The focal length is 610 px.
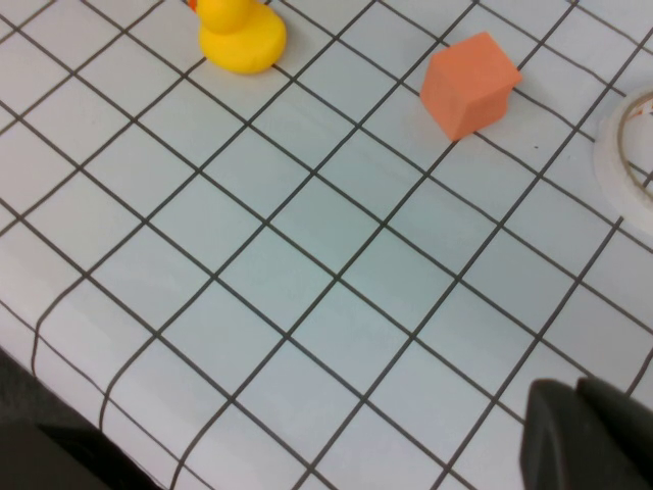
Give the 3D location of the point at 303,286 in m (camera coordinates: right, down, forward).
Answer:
(-0.008, 0.017, 0.311)

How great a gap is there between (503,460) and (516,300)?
0.079m

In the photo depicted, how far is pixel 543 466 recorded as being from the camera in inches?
3.97

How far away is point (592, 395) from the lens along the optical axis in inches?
4.07

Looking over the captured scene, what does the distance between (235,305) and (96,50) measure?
0.176m

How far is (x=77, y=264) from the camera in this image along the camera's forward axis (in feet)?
1.019

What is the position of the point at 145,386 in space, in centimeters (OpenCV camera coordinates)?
(-8.1, 6.3, 29.0)

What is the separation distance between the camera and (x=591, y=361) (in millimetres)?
307

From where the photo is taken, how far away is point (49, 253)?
312 mm

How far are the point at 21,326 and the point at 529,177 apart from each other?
0.909 feet

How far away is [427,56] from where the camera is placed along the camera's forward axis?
0.372m

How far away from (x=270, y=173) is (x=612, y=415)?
0.261m

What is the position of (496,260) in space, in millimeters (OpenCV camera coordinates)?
(93, 5, 323)

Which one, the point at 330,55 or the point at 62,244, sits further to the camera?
the point at 330,55

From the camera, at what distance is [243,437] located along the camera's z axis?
28.3 cm

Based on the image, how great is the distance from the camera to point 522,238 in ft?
1.080

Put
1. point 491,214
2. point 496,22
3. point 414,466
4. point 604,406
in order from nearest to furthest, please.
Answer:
1. point 604,406
2. point 414,466
3. point 491,214
4. point 496,22

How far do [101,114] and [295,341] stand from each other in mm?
168

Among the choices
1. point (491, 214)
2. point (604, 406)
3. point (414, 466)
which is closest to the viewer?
point (604, 406)

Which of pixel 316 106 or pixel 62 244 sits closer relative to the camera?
pixel 62 244

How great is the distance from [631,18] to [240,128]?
255 mm

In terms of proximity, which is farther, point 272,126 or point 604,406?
point 272,126

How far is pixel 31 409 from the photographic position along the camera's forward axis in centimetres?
98.3
